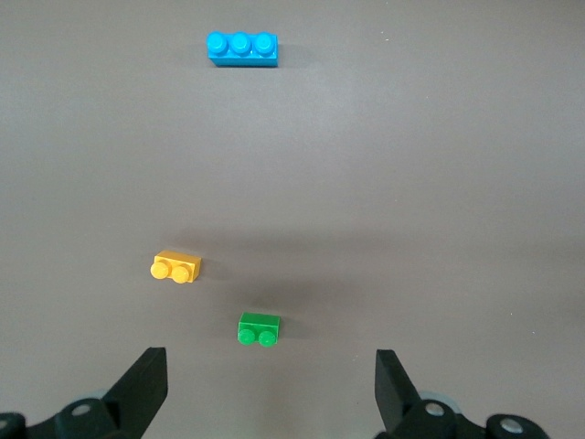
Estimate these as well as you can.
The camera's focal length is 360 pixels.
[request] how long is the thing, the blue three-stud brick at (240,49)
[A] 6.2 cm
[B] 9.2 cm
[C] 4.2 cm
[D] 2.8 cm
[reply] [B]
[request] How wide do my fingers need to spread to hold the green two-stud brick at (259,328)?
[A] 3.7 cm
[B] 6.1 cm
[C] 2.2 cm
[reply] [B]
[request] how long the yellow block at (177,265) in real life
[A] 14.4 cm
[B] 6.6 cm
[C] 1.4 cm
[D] 3.1 cm
[reply] [B]
[request] Tell me the distance from the viewpoint to the yellow block at (177,265).
[A] 115.7 cm
[B] 251.5 cm
[C] 24.5 cm
[D] 53.2 cm
[reply] [D]
[request] Please compare the green two-stud brick at (259,328) and the blue three-stud brick at (240,49) and say which is nearer to the camera.
[A] the blue three-stud brick
[B] the green two-stud brick
[reply] [A]
